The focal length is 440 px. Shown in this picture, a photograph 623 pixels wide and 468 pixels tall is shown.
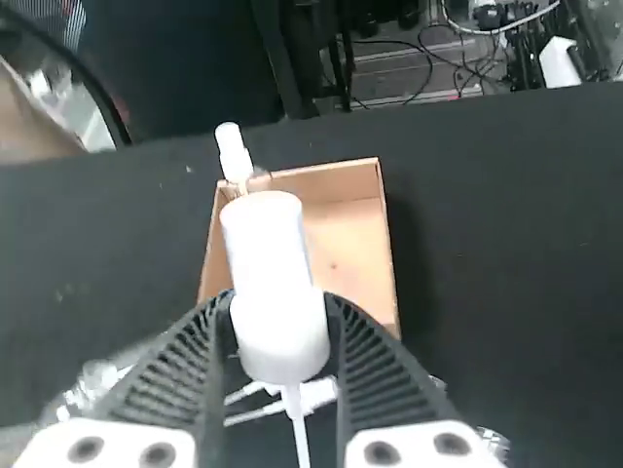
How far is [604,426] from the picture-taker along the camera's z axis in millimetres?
284

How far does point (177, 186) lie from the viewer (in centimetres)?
49.2

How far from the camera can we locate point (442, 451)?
0.251ft

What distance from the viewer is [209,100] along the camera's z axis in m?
0.752

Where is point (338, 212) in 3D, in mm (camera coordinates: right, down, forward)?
(31, -17, 416)

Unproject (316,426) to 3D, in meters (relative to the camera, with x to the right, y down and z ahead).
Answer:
(0.009, 0.148, 0.333)

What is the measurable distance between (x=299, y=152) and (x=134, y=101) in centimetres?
43.0

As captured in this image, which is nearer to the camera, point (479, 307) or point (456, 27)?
point (479, 307)

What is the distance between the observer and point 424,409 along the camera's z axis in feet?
0.282

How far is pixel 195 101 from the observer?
75.3 centimetres

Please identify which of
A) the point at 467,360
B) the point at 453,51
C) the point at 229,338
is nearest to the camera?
the point at 229,338

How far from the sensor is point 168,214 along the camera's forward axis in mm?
476

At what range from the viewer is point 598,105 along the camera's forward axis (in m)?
0.394

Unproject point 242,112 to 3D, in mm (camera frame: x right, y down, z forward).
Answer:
(-109, -205, 771)

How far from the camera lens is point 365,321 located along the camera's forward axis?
114mm

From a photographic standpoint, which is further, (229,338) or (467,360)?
(467,360)

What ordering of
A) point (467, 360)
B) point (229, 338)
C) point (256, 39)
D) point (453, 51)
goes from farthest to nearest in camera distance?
point (453, 51) > point (256, 39) > point (467, 360) > point (229, 338)

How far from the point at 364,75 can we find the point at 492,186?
1.115m

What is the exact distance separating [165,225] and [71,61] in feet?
1.311

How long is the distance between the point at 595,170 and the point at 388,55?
1171mm

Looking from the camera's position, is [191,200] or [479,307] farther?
[191,200]

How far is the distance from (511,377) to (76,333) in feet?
1.283

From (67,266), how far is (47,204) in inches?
4.22
